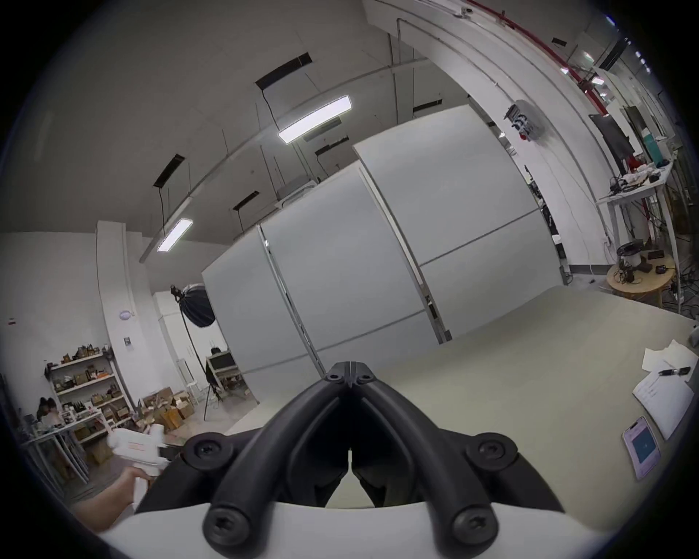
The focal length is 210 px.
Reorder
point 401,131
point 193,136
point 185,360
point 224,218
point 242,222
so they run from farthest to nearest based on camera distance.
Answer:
point 242,222, point 224,218, point 185,360, point 193,136, point 401,131

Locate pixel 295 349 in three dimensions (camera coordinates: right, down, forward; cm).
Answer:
(-46.6, 59.8, 167.8)

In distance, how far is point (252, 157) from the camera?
485.5cm

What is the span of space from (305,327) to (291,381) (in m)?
0.578

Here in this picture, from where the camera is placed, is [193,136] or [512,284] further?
[193,136]

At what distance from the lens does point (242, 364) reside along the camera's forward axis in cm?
185.7

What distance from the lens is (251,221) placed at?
8.045 meters

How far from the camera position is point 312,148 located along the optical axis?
18.946 feet

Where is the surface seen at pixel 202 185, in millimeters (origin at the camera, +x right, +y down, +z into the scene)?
(-3222, -2076, 3514)

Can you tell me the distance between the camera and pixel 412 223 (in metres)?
1.399

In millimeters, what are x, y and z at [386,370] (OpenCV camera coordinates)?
(199, 479, 1022)

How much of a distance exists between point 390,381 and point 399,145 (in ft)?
5.369

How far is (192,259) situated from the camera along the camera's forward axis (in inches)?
256.89

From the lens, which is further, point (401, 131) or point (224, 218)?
point (224, 218)

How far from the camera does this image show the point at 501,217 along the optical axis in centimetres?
122.4

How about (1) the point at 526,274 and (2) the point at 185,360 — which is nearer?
(1) the point at 526,274

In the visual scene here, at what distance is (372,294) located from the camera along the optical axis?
4.907 ft

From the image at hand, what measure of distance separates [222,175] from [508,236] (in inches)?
262.49

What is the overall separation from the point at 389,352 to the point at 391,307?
35.1cm

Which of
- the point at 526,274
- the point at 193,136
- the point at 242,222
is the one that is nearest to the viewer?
the point at 526,274

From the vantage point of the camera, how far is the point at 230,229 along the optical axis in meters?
7.904

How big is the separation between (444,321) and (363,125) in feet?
22.165

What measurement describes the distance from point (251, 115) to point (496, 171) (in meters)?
4.907
